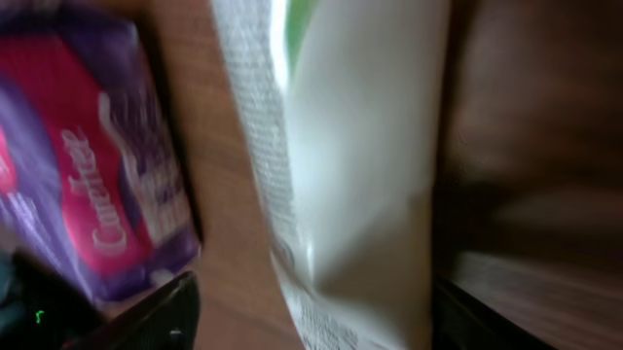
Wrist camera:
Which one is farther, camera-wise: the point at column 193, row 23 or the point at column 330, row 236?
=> The point at column 193, row 23
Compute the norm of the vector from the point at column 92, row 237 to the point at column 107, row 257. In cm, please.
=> About 1.1cm
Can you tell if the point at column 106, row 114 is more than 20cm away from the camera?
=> Nope
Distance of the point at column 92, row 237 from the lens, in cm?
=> About 12.4cm
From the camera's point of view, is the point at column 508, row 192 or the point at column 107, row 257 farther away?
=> The point at column 107, row 257
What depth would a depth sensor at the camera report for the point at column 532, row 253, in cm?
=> About 8.9cm
